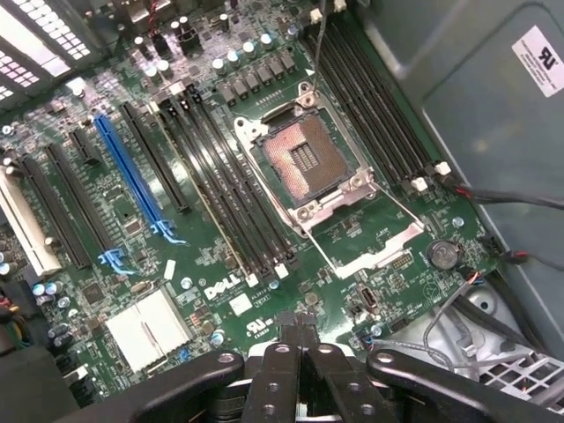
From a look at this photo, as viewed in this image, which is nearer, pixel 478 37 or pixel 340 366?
pixel 340 366

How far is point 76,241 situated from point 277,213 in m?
0.146

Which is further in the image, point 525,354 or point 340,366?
point 525,354

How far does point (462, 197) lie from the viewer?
26.1cm

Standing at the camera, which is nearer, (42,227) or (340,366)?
(340,366)

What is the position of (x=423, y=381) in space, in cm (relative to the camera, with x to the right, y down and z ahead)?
(3.7, 4.3, 9.0)

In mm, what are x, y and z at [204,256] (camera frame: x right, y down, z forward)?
(-56, 29, 252)

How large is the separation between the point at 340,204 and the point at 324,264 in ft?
0.152

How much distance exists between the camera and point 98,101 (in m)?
0.259

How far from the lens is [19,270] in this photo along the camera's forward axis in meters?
0.247

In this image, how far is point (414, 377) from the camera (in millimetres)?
92

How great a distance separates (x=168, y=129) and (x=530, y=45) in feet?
0.717

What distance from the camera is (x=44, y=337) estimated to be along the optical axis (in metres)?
0.232

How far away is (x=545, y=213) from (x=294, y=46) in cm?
20.5

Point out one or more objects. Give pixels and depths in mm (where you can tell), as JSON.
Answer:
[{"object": "DELL marking", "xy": [224, 288], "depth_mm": 251}, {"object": "bare socket", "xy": [303, 158], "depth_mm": 258}, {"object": "loose cables", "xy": [493, 197]}]

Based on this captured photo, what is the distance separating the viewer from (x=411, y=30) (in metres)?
0.227

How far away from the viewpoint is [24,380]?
0.638ft

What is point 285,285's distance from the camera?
253 millimetres
